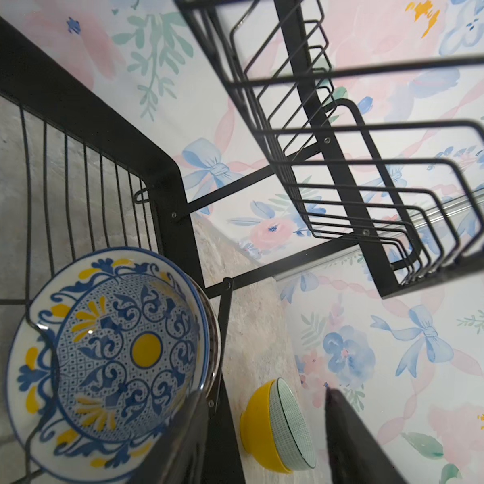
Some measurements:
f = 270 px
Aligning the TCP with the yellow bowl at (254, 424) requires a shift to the left.
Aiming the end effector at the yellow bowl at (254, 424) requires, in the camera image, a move down.
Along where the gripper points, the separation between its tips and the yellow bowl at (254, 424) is 16 cm.
